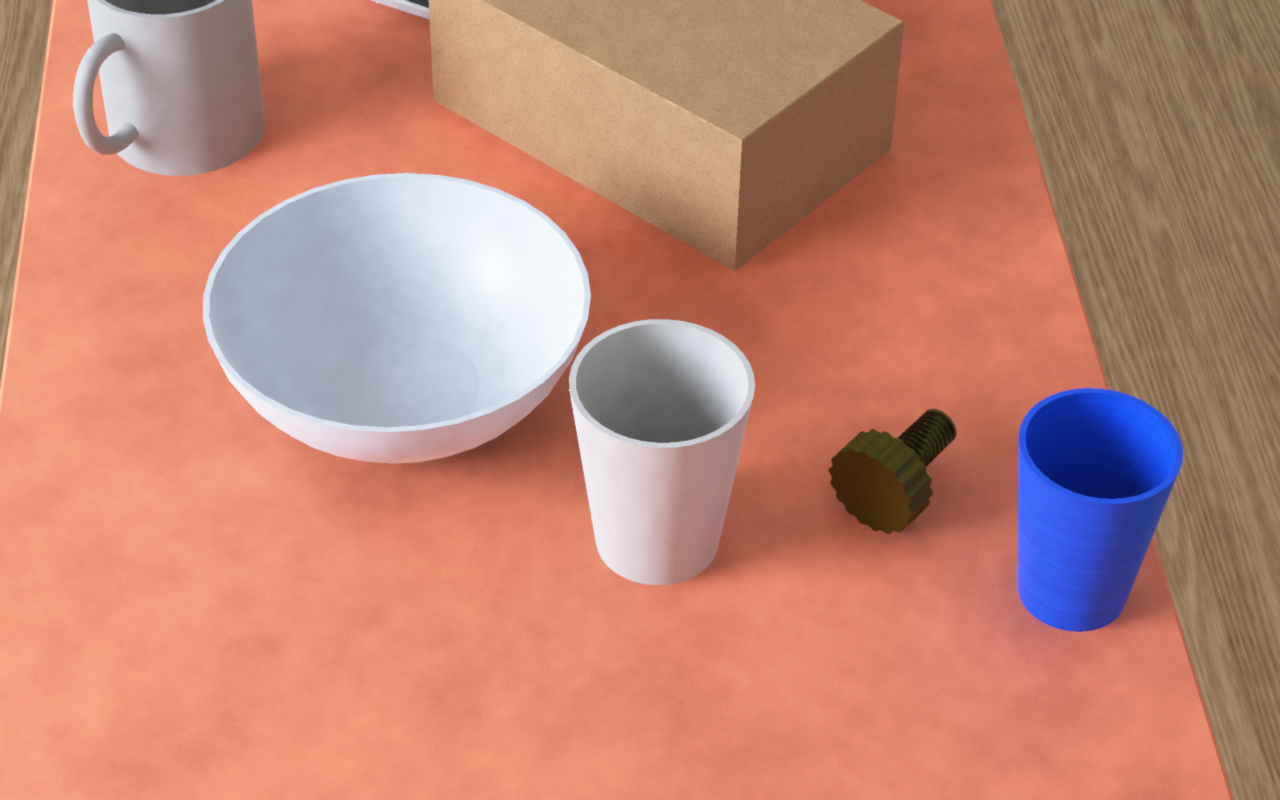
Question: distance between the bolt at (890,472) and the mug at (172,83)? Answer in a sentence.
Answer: Measured point to point, the bolt at (890,472) and the mug at (172,83) are 0.45 metres apart.

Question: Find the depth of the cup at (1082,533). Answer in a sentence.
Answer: The camera is separated from the cup at (1082,533) by 1.14 metres.

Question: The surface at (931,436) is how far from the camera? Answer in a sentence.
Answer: The depth of the surface at (931,436) is 1.25 metres.

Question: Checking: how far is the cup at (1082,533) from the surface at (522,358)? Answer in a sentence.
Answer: The vector from the cup at (1082,533) to the surface at (522,358) has a length of 0.31 metres.

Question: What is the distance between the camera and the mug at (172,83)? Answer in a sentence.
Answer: In this image, the depth of the mug at (172,83) is roughly 1.38 metres.

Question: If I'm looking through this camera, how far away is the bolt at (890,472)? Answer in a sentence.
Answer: The image puts the bolt at (890,472) at a depth of 1.21 metres.

